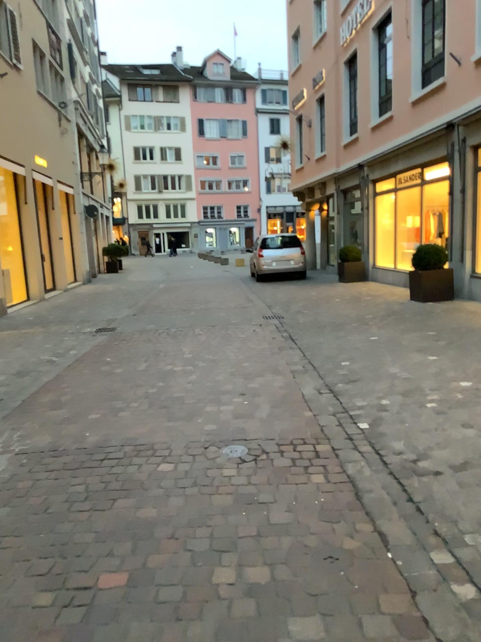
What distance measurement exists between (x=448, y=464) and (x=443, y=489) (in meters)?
0.31

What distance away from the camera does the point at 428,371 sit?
4883mm

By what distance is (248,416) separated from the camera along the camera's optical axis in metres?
4.03

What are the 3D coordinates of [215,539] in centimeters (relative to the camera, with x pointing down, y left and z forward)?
(100, 11, 236)

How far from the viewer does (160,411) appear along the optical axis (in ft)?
13.8

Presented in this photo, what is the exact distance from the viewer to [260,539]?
235cm

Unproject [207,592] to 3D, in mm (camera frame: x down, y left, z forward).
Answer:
(1051, 119, 2002)

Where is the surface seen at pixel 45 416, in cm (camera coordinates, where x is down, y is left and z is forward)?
(82, 155, 423)

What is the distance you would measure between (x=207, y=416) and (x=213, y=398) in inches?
17.1

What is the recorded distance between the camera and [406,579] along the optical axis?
205 centimetres

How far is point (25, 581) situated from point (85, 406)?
2.34 m

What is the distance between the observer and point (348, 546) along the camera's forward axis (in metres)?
2.27

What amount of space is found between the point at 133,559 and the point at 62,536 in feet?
1.37

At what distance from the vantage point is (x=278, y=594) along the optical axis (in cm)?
197

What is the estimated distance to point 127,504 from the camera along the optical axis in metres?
2.72

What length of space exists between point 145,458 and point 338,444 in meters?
1.23

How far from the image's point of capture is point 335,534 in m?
2.37
